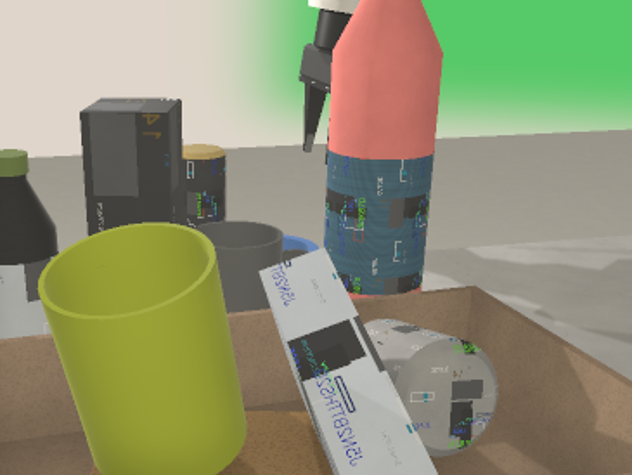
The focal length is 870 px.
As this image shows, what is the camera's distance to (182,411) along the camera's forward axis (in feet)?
1.388

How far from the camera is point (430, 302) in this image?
2.152 ft

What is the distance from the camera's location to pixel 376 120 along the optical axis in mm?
706

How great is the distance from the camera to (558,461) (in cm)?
56.9

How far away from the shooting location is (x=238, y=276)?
68.0 cm

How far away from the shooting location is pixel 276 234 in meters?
0.727

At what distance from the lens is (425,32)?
70.7 centimetres
